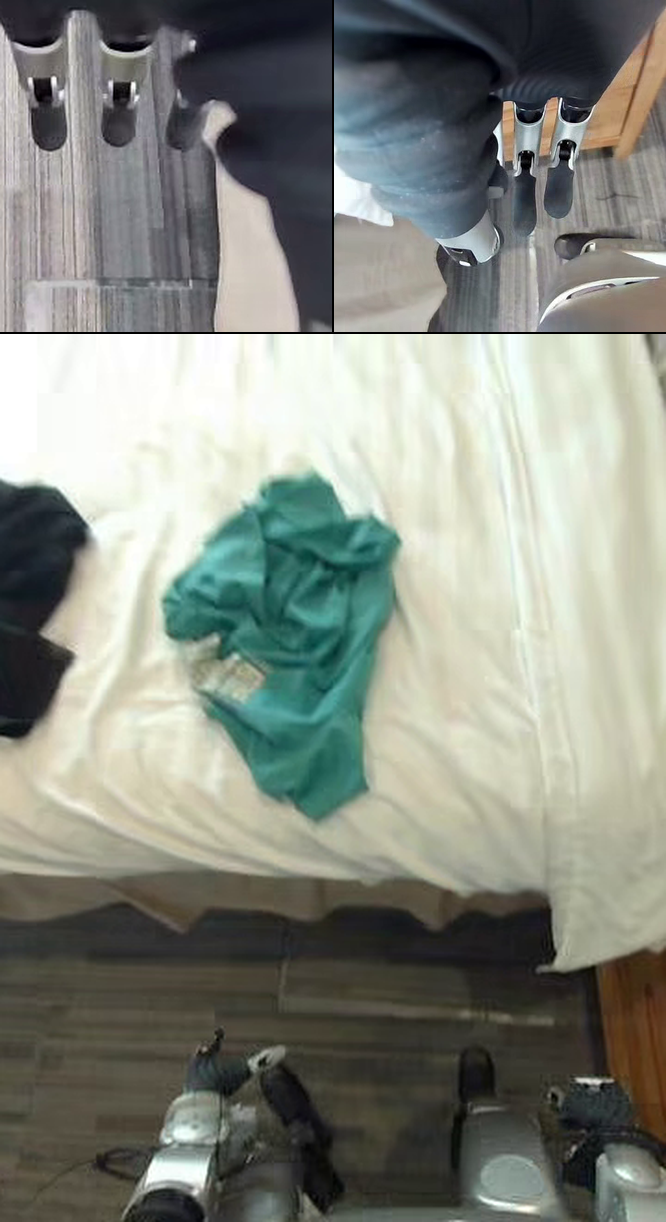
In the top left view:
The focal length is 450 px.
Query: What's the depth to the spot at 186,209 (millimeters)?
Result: 610 millimeters.
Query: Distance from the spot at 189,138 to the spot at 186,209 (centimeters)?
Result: 44.9 centimeters.
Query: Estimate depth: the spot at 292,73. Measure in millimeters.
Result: 55 millimeters.
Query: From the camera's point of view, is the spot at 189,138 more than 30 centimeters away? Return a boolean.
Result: False
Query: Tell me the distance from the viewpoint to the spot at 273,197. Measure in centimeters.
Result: 6.3 centimeters.
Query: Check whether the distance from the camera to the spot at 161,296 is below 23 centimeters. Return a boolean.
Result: False
